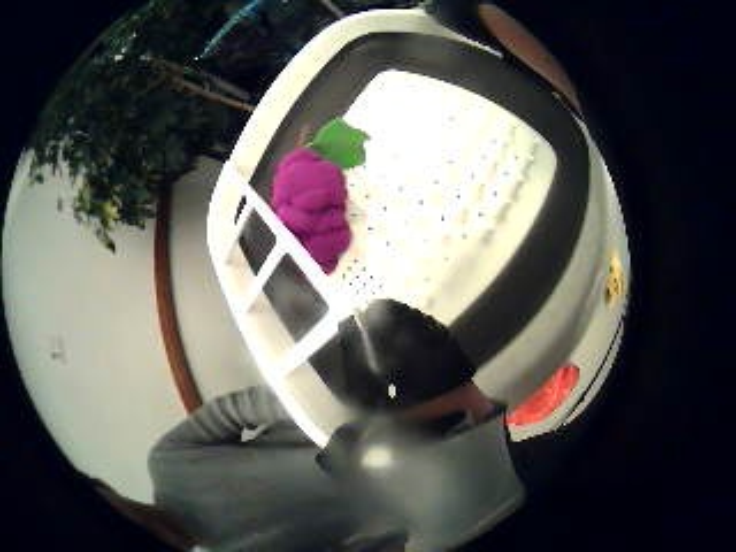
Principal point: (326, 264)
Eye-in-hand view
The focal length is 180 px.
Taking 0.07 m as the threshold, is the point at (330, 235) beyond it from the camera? yes
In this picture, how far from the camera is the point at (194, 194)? It's roughly 121.7 cm from the lens.
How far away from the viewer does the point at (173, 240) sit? Its depth is about 92.3 cm.
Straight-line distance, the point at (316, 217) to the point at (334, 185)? I'd say 2.6 cm.
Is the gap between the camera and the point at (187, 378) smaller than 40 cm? no
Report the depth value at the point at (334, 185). Roughly 12.0 cm.
